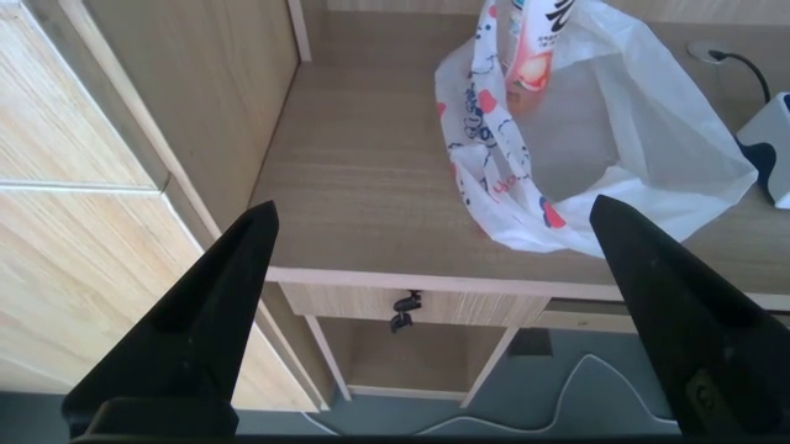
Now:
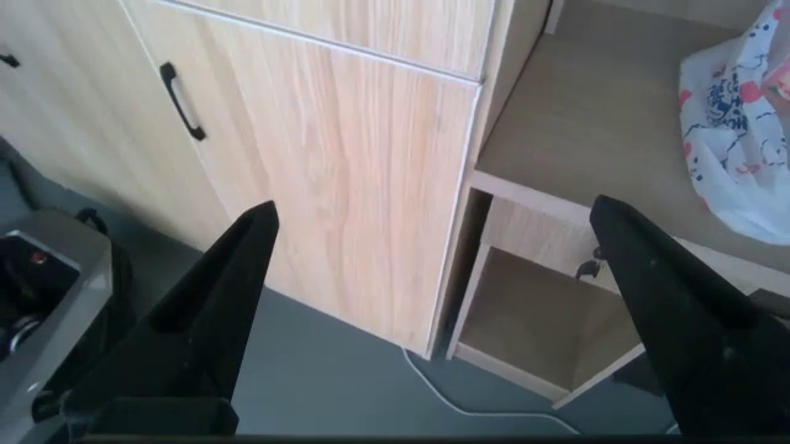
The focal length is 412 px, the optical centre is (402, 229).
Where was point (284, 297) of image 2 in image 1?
hidden
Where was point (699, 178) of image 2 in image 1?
[468, 202]
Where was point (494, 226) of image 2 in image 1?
[298, 301]
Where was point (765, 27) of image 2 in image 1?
[487, 27]
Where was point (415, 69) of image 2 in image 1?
[75, 191]
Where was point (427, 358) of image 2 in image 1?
[325, 409]
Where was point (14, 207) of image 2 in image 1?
out of view
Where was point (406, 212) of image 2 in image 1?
hidden
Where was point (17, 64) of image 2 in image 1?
out of view
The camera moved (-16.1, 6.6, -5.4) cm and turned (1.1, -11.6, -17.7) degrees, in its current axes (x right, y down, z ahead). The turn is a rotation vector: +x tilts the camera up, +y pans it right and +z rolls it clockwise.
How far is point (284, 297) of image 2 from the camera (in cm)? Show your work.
In image 1: hidden, so can't triangulate
Depth by eye ≈ 106.5 cm
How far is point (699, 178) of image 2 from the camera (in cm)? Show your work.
In image 1: (468, 202)
Lens distortion: small
With the camera's turn undone = (468, 202) rotated by (-1.1, 11.6, 17.7) degrees = (561, 244)
Disparity in x = 561 − 699 = -138 px
Pixels from centre = 561 − 402 = 159 px
Depth = (focal length × move right − pixels from centre × move ahead) / disparity = (412 × (-16.1) − 159 × (-5.4)) / (-138) = (-6633.2 − (-858.6)) / (-138) = -5774.6 / (-138) = 41.8 cm
